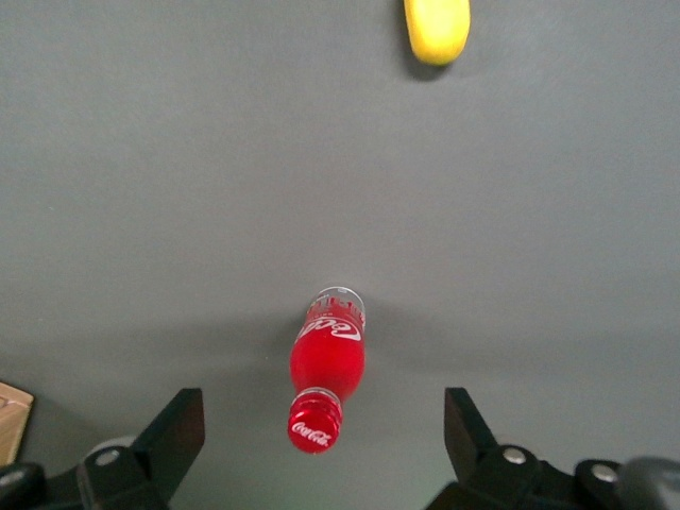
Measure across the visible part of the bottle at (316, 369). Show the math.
Actual size ≈ 4.6 cm
Opposite edges: (290, 369), (362, 371)
Apparent size = sqrt((362 - 290)^2 + (371 - 369)^2) = 72 px
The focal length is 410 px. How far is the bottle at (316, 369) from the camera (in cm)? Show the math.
Distance = focal length * actual size / apparent size = 410 * 4.6 / 72 = 26.2 cm
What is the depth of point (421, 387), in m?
0.404
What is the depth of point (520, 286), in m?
0.378
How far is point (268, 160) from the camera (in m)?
0.359
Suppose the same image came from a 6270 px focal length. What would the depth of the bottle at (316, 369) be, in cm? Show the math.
Distance = focal length * actual size / apparent size = 6270 * 4.6 / 72 = 400.6 cm
